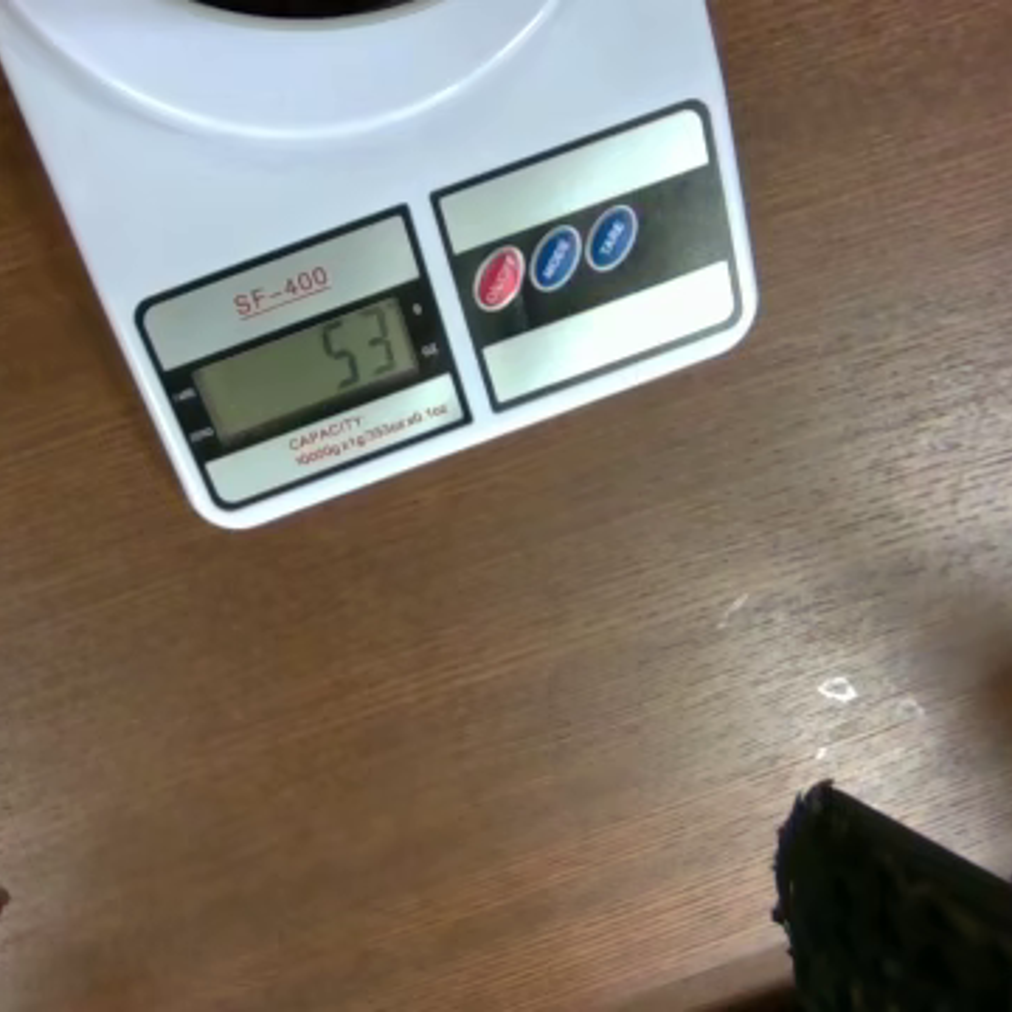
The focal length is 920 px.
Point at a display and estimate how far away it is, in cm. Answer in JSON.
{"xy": [347, 355], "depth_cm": 22.1}
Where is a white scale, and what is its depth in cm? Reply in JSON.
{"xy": [403, 198], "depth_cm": 21.0}
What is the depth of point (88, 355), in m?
0.234
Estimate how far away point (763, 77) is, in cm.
23.4
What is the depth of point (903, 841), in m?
0.080
